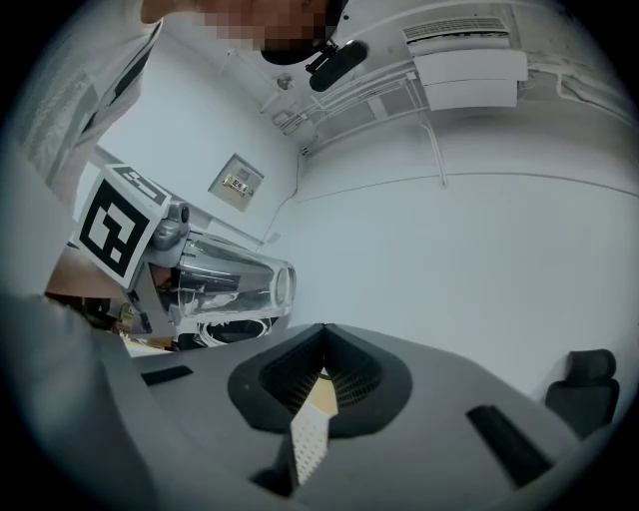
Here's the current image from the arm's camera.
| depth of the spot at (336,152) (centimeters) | 174 |
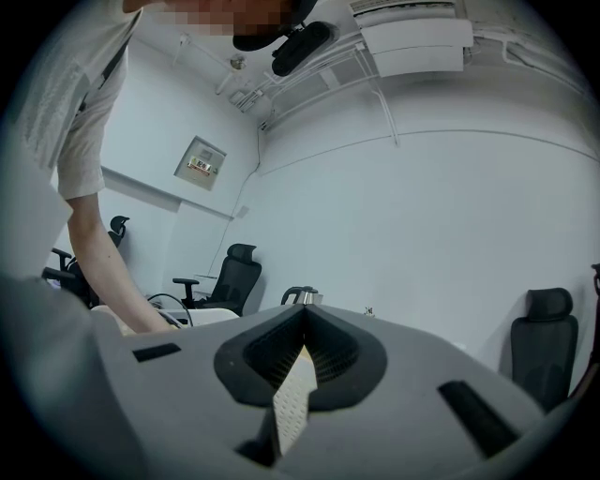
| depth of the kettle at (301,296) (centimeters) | 70 |
